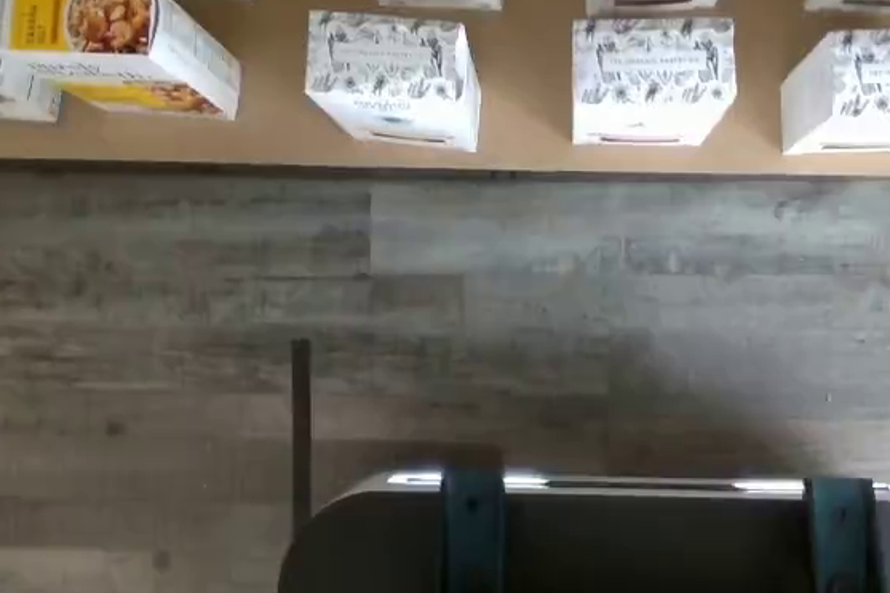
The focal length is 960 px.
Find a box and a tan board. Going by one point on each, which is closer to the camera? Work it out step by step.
Box: at (655, 79), depth ~ 73.3 cm
Tan board: at (520, 43), depth ~ 92.3 cm
Compare the depths: 73.3 < 92.3
Closer to the camera: box
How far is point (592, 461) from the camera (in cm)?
97.5
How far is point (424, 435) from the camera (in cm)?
98.9
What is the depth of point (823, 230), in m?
0.964
